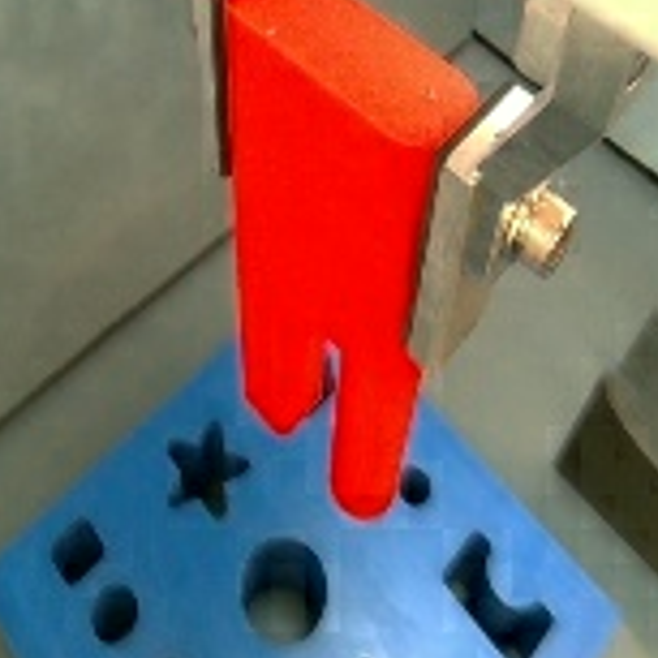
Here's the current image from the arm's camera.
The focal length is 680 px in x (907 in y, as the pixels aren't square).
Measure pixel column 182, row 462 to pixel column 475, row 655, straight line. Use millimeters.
Somewhere around 172mm.
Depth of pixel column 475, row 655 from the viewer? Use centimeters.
Pixel column 475, row 655 sits about 32.5cm away.
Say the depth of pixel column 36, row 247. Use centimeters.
Maybe 41.9cm.
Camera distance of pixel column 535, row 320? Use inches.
I'd say 19.4in.
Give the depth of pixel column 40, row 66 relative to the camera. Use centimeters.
Looks like 41.5cm.
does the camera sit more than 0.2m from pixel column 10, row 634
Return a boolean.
true
